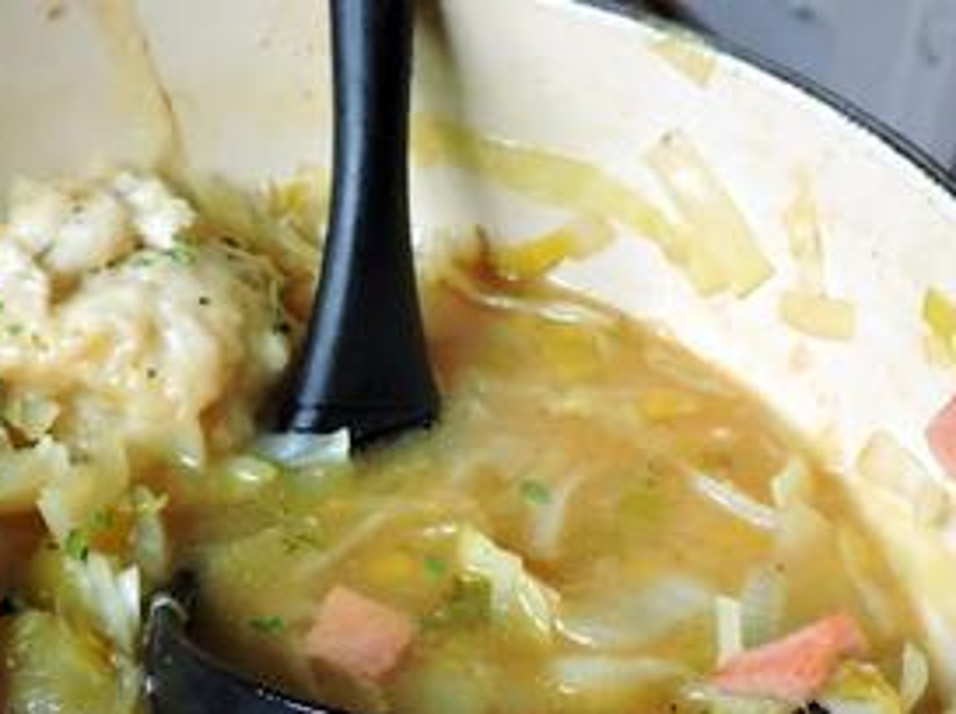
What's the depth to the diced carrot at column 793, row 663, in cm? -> 45.6 cm.
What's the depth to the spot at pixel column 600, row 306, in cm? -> 52.4 cm.
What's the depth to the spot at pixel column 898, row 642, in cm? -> 46.9 cm.
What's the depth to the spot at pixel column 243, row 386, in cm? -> 49.0 cm.
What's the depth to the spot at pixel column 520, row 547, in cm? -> 48.3 cm.
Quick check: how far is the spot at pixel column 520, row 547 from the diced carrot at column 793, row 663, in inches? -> 1.9 in.
